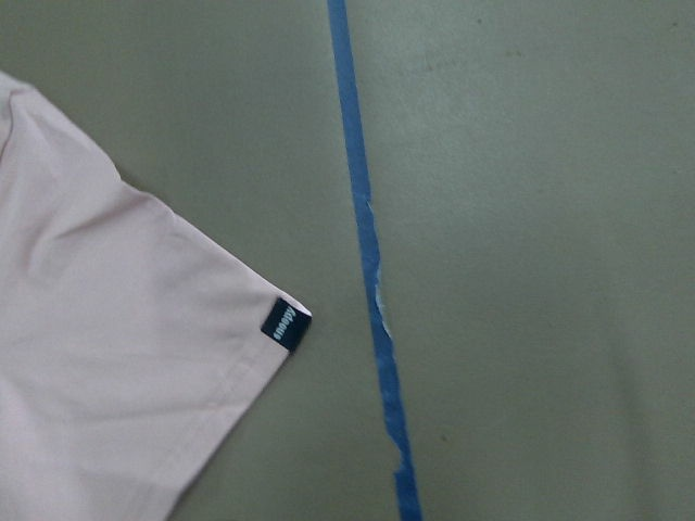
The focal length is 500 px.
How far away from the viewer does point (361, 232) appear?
0.249m

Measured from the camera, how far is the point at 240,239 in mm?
255

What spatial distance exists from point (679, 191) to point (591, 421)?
116 millimetres

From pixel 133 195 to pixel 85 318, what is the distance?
0.068 metres

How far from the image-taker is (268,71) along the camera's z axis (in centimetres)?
27.5

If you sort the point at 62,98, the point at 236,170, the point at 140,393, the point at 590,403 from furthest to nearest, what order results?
the point at 62,98
the point at 236,170
the point at 140,393
the point at 590,403

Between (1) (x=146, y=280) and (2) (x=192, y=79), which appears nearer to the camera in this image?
(1) (x=146, y=280)

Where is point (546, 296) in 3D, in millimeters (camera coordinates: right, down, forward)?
(92, 18, 232)

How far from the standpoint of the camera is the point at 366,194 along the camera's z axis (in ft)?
0.830

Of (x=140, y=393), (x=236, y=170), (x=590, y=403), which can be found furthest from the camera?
(x=236, y=170)

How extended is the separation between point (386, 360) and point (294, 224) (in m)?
0.082

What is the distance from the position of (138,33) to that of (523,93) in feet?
0.718

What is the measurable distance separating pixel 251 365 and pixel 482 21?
21.5 centimetres

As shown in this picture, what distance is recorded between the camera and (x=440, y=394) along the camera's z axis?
228 mm

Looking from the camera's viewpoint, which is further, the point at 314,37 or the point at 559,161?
the point at 314,37

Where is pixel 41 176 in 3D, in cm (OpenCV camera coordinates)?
(-16.9, -4.5, 27.6)

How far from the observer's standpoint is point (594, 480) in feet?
0.700

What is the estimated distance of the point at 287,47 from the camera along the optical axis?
27.7cm

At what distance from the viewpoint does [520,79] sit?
0.844 ft

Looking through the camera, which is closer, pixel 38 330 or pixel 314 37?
pixel 38 330

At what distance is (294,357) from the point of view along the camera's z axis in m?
0.239

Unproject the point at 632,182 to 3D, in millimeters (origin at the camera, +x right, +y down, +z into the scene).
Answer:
(135, -36, 239)

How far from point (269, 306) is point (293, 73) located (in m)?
0.128
